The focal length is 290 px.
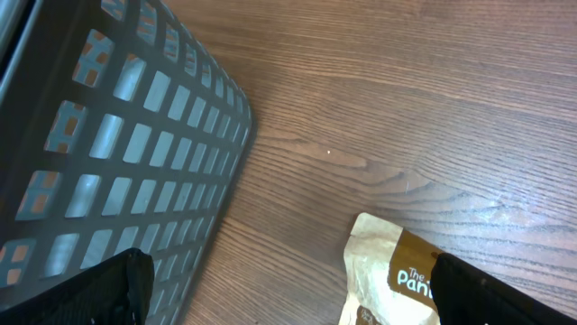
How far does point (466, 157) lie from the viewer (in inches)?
11.42

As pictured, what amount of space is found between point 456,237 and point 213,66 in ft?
0.907

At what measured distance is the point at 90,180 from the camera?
16.4 centimetres

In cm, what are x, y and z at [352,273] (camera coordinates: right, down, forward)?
(6.1, 10.8, 28.4)

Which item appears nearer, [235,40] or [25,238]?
[25,238]

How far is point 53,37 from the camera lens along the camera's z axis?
123 mm

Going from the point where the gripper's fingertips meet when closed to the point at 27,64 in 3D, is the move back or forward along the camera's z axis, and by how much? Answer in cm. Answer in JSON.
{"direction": "forward", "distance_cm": 2.1}

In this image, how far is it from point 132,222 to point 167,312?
0.496 ft

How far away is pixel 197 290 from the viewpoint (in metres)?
0.370

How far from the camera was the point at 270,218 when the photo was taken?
13.81 inches

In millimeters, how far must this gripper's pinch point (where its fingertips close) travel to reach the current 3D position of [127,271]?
47

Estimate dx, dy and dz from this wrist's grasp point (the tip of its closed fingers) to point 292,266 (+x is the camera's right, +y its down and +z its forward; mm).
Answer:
(5, 84, 238)

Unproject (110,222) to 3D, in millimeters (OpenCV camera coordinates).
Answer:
(-116, 39, 189)

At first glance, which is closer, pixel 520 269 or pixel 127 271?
pixel 127 271

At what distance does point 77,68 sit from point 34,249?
94mm

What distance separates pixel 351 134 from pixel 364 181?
0.054 m

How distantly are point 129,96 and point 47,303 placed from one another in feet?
0.443

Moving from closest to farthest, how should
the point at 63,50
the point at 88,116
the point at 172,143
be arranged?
the point at 63,50
the point at 88,116
the point at 172,143

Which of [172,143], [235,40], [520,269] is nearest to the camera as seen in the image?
[172,143]

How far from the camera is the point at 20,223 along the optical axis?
136 mm

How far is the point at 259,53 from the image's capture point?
39.1 cm

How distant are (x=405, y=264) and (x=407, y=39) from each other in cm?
24.1

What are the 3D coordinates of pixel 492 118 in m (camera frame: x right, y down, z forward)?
(0.201, -0.044, 0.287)

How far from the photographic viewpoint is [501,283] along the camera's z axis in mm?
72

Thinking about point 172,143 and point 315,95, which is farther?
point 315,95

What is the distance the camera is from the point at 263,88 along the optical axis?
381mm

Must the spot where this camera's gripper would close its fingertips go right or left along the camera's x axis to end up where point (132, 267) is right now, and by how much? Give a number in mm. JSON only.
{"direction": "left", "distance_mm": 46}
